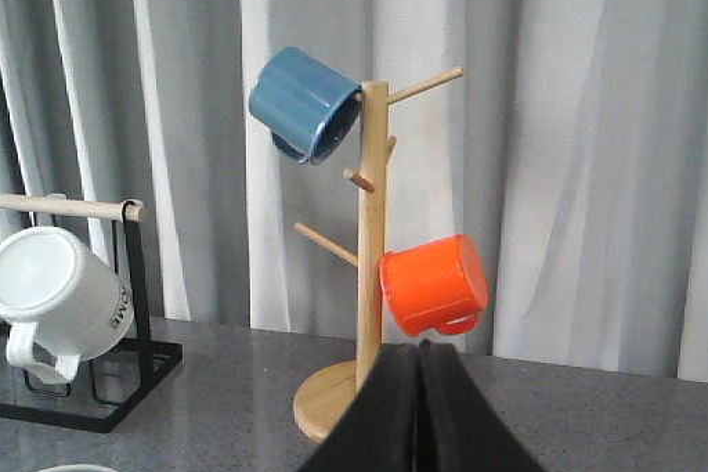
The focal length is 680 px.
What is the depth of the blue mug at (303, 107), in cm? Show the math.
Real size ≈ 8.3 cm
Endpoints: (257, 80), (346, 134)
Apparent size = √((346 − 257)² + (134 − 80)²) = 104 px
Depth = focal length × real size ÷ apparent size = 680 × 8.3 ÷ 104 = 54.3 cm
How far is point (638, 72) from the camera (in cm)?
59.8
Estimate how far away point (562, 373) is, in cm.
68.7
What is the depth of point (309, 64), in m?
0.536
